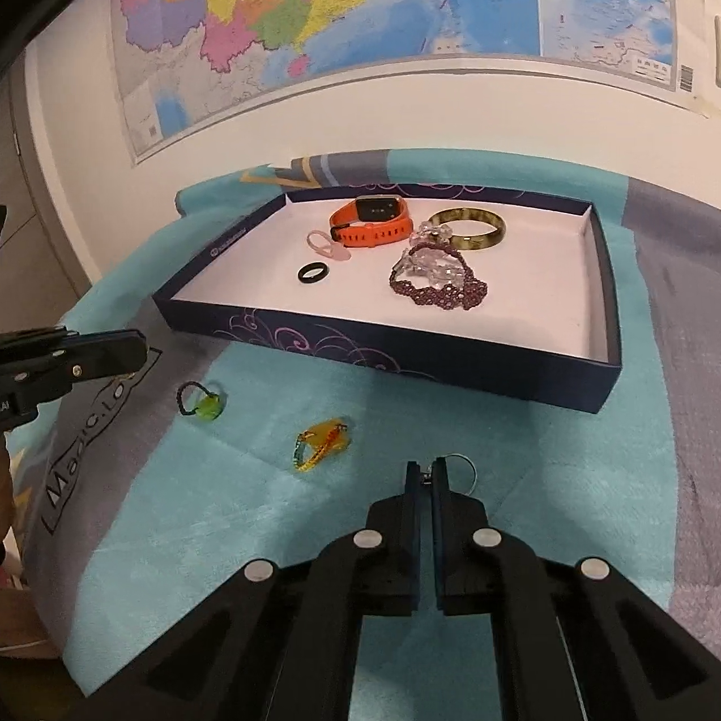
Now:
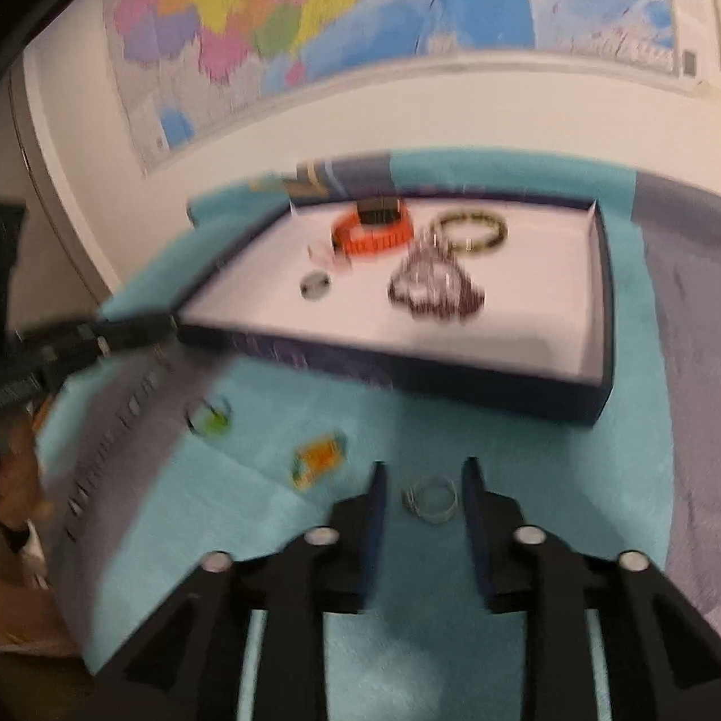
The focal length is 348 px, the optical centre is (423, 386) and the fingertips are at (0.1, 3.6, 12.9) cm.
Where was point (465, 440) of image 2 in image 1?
[472, 422]
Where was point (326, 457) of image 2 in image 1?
[332, 442]
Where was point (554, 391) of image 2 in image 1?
[560, 374]
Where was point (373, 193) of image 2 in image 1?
[370, 189]
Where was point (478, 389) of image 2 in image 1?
[487, 370]
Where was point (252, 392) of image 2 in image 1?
[248, 376]
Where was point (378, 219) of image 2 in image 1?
[376, 213]
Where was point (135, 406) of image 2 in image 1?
[120, 391]
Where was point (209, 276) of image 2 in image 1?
[200, 264]
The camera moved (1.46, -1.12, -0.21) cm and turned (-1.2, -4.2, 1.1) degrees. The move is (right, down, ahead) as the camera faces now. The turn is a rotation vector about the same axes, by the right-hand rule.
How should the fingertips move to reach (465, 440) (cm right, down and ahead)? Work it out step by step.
In image 1: (472, 422)
Lens distortion: small
Corrected for the turn = (472, 422) rotated by (1.2, 4.2, -1.1) degrees = (499, 414)
Parallax in x = 499 - 465 = 34 px
Pixels from centre = 499 - 423 = 76 px
Depth = (focal length · move right - pixels from centre · move ahead) / parallax = (348 · 1.46 - 76 · (-0.21)) / 34 = (508.08 - (-15.96)) / 34 = 524.04 / 34 = 15.4 cm
Right of the camera = (x - centre x) · depth / focal length = (465 - 423) · 15.4 / 348 = 1.9 cm
Down from the camera = (y - centre y) · depth / focal length = (440 - 386) · 15.4 / 348 = 2.4 cm
Offset = (right, down, depth) - fingertips = (1.9, 2.4, 15.4) - (0.1, 3.6, 12.9) = (1.8, -1.2, 2.5) cm
Between the fingers? no
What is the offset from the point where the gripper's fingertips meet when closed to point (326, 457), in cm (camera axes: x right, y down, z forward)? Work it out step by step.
In image 1: (332, 442)
Lens distortion: small
Corrected for the turn = (332, 442) rotated by (1.2, 4.2, -1.1) degrees = (360, 435)
Parallax in x = 360 - 326 = 34 px
Pixels from centre = 360 - 423 = -63 px
Depth = (focal length · move right - pixels from centre · move ahead) / parallax = (348 · 1.46 - (-63) · (-0.21)) / 34 = (508.08 - 13.23) / 34 = 494.85 / 34 = 14.6 cm
Right of the camera ≈ -4.2 cm
Down from the camera ≈ 3.1 cm
Offset = (right, down, depth) - fingertips = (-4.2, 3.1, 14.6) - (0.1, 3.6, 12.9) = (-4.3, -0.5, 1.7) cm
Between the fingers? no
